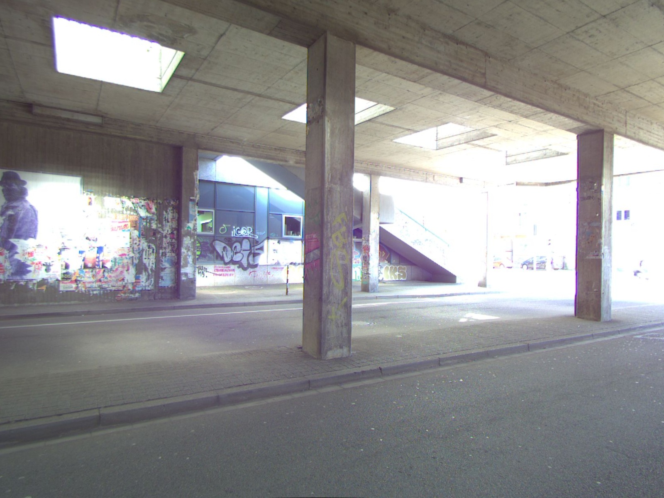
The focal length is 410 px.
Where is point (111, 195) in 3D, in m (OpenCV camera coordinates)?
(-6.16, -1.43, 11.28)

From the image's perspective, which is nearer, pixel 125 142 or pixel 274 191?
pixel 125 142

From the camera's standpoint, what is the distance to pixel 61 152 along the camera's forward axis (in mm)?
10622

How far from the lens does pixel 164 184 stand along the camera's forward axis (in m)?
12.0

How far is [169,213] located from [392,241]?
11368 millimetres

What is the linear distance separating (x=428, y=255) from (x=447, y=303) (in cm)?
823

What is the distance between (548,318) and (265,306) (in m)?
6.80

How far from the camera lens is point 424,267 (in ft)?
73.1

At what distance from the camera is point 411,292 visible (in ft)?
51.9

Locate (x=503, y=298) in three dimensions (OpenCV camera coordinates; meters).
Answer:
(5.71, 1.59, 13.75)

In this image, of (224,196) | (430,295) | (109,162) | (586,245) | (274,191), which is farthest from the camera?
(274,191)

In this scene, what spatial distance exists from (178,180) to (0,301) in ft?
17.5

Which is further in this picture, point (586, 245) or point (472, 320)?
point (586, 245)

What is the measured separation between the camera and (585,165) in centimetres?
930

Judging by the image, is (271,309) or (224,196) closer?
(271,309)

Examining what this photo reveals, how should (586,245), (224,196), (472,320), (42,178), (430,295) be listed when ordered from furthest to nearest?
(224,196) → (430,295) → (42,178) → (586,245) → (472,320)

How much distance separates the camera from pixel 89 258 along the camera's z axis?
1098cm

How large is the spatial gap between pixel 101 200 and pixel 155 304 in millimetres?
3193

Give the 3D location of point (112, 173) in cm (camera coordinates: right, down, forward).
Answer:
(-612, -202, 1125)

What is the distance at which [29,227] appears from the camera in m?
10.3

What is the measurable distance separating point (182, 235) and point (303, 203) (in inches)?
310

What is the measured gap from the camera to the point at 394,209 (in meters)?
19.0

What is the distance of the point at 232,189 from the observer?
1670cm
